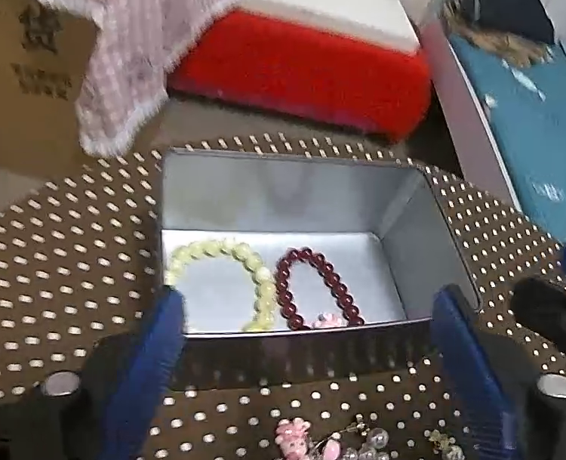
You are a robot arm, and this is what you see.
Pick the nearer of the open silver tin at (x=416, y=213) and the brown dotted cloth at (x=9, y=296).
the brown dotted cloth
From the camera's point of view, which is nearer: the point at (x=149, y=171) or the earring at (x=447, y=447)?
the earring at (x=447, y=447)
what depth is the point at (x=332, y=422) at
[centimetres] A rough figure will do.
approximately 22 centimeters
What depth does the camera see the point at (x=349, y=313) at in centimetres? A rough figure will do.
approximately 26 centimeters
Estimate depth: the point at (x=336, y=54). [centimetres] A rough figure will do.
approximately 122 centimeters
Which one is farther, camera-wise: the point at (x=534, y=263) or the point at (x=245, y=92)?
the point at (x=245, y=92)
From this vantage point, how far off is the point at (x=374, y=29) in centimetres? A rough figure will do.
approximately 120 centimeters
